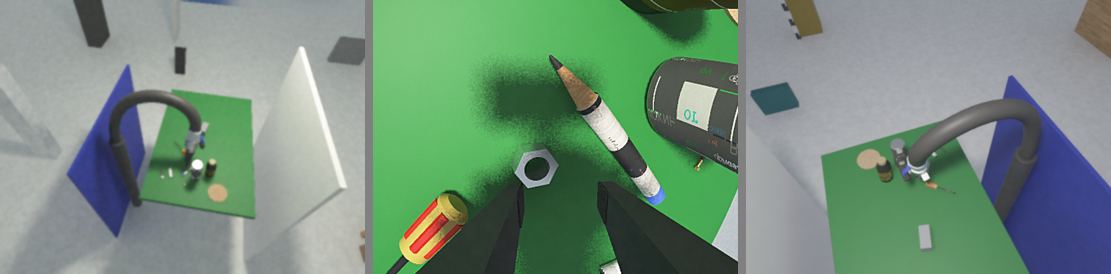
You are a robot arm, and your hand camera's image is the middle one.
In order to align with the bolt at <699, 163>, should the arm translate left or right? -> right
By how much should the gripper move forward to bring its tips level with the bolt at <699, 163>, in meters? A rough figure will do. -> 0.04
